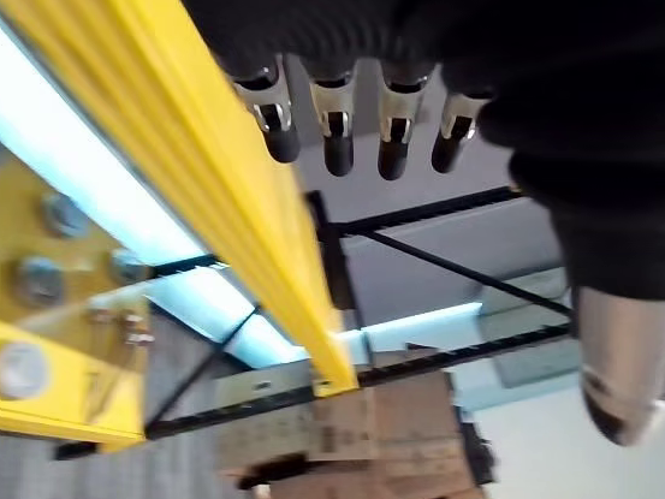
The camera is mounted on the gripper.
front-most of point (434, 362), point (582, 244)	Point (582, 244).
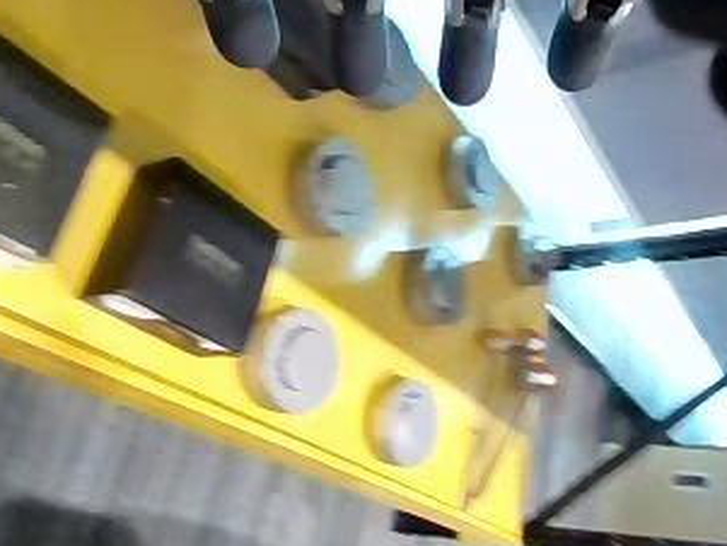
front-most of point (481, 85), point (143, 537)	Point (481, 85).
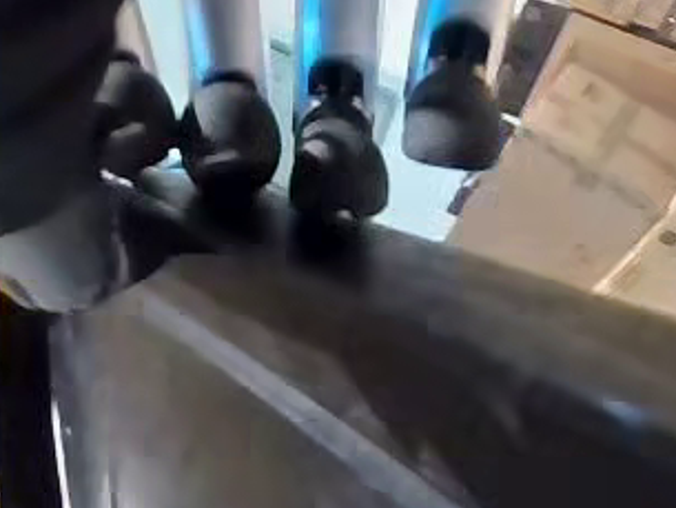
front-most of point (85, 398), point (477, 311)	Point (477, 311).
